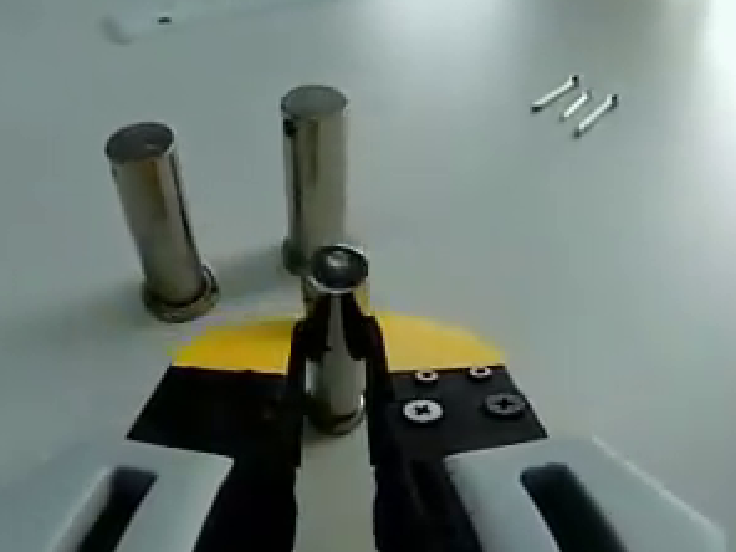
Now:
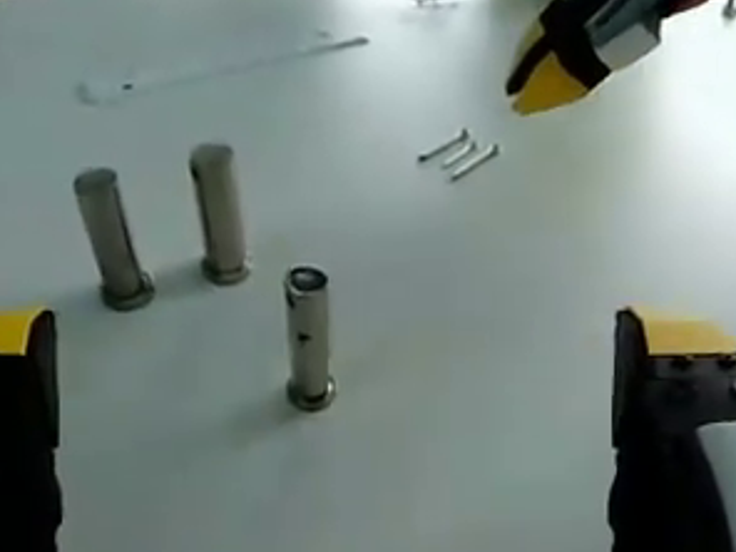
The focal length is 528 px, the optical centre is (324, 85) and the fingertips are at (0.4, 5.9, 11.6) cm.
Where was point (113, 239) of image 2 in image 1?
[165, 223]
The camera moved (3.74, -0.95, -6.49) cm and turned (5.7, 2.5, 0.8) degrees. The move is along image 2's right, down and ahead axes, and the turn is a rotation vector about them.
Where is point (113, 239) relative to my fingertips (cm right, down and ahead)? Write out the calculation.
Match in image 1: (165, 223)
Lens distortion: too large to triangulate
Estimated depth ≈ 19.9 cm
Right of the camera ≈ -8.7 cm
Down from the camera ≈ 6.4 cm
Offset = (right, down, depth) − fingertips = (-8.7, 6.4, 19.9) − (0.4, 5.9, 11.6) = (-9.1, 0.5, 8.3) cm
Would closing now pinch that exact spot? no
